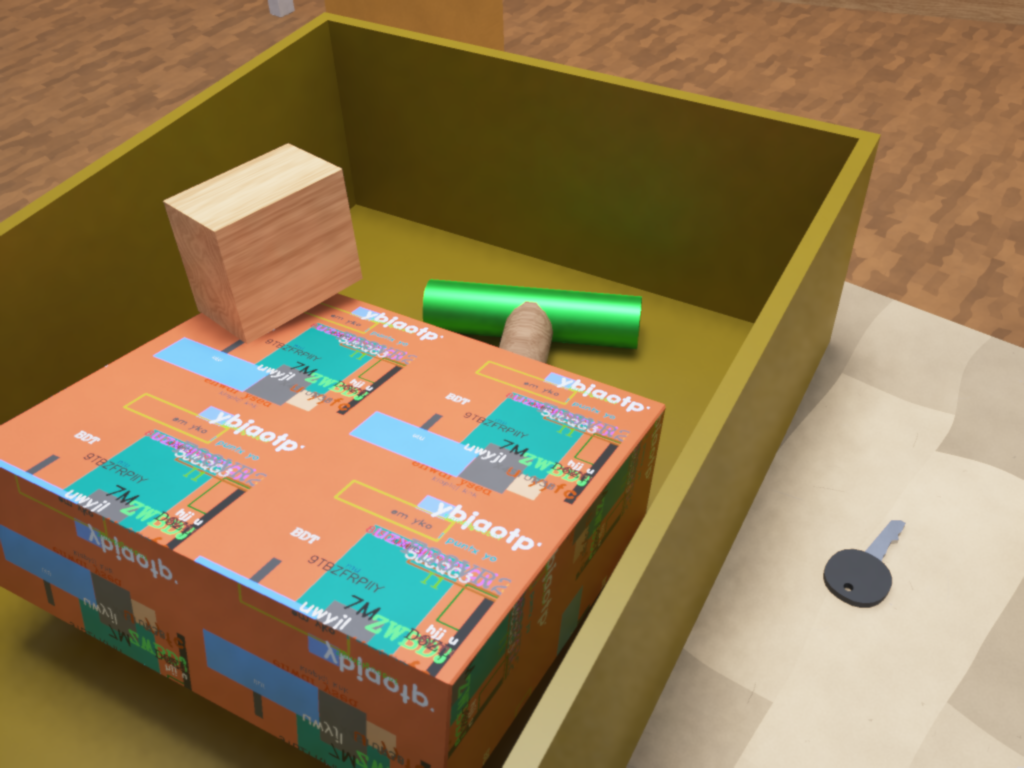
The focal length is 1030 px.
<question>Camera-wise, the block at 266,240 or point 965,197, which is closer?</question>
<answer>the block at 266,240</answer>
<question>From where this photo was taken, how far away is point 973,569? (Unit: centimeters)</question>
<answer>42.7 centimetres</answer>
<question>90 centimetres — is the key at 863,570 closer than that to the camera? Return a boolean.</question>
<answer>true</answer>
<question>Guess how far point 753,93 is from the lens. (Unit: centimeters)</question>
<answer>235.0 centimetres</answer>
